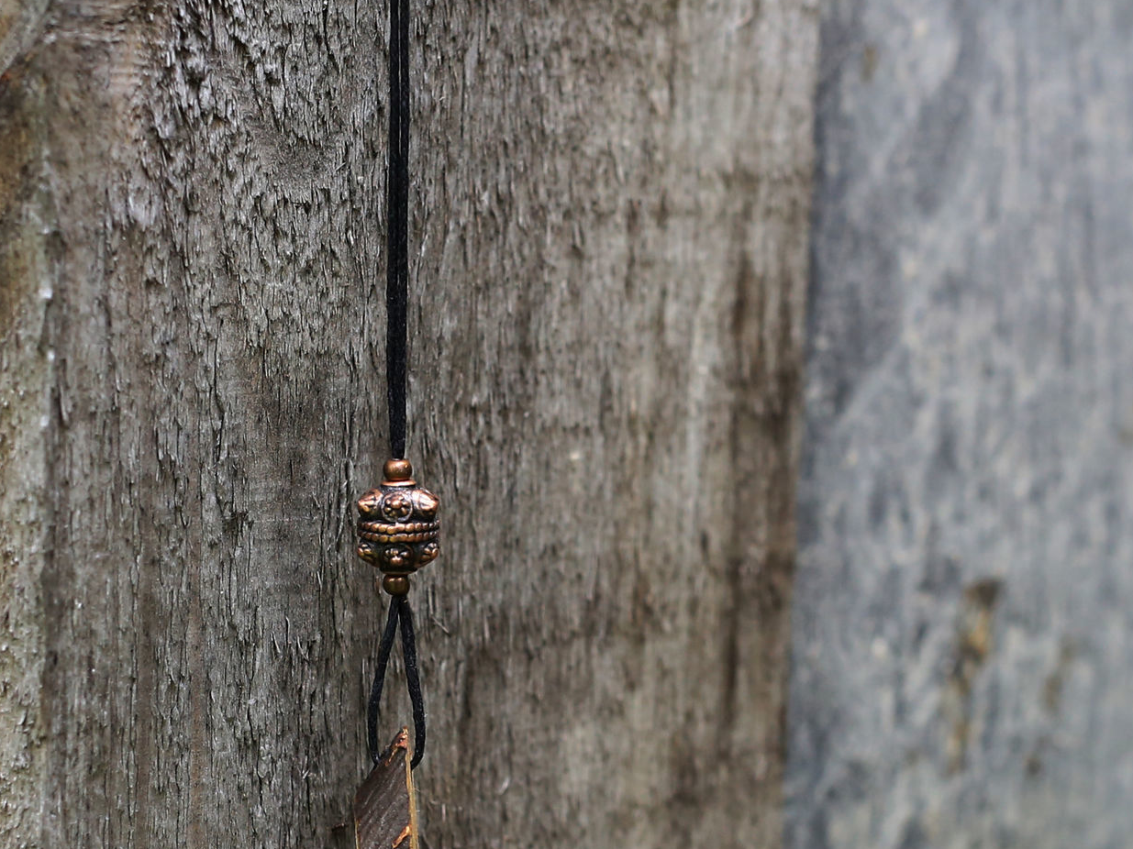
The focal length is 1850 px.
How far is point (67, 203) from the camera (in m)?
0.249
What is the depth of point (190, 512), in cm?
26.4
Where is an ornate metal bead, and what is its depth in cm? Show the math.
Position in the image: (397, 524)
Edges: (392, 590), (400, 458)
Apparent size = sqrt((400 - 392)^2 + (590 - 458)^2) = 132 px
Actual size: about 1.9 cm
Distance = focal length * actual size / apparent size = 1850 * 1.9 / 132 = 26.6 cm
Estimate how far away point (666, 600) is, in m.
0.336
